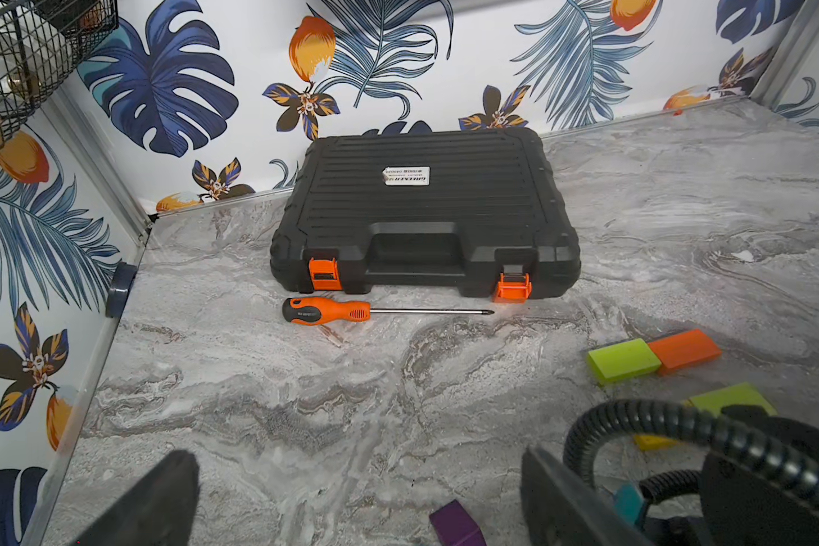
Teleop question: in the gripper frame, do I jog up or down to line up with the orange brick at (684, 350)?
down
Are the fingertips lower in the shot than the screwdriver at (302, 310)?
yes
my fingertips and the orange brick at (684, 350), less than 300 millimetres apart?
no
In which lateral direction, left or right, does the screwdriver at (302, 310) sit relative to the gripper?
left
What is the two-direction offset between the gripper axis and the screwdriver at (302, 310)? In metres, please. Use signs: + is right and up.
(-0.070, -0.175)
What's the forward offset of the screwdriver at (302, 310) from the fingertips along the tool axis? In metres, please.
0.325
